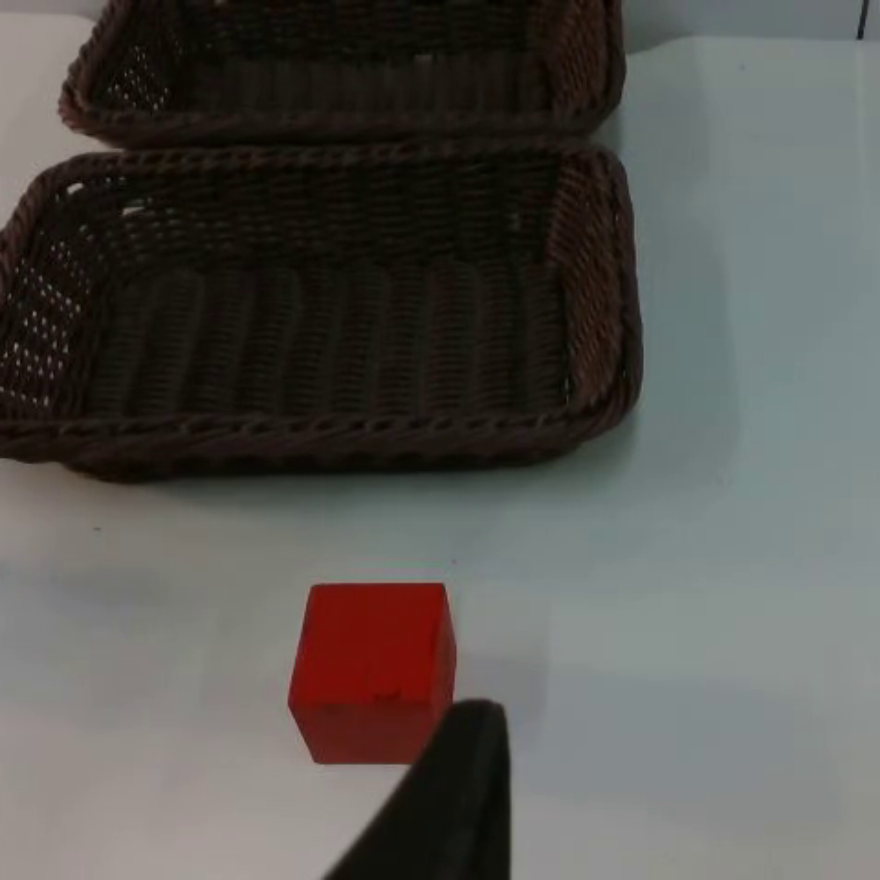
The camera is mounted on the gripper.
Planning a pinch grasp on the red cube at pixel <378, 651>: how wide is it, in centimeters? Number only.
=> 5.7
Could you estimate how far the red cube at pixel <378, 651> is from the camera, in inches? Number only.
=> 15.2
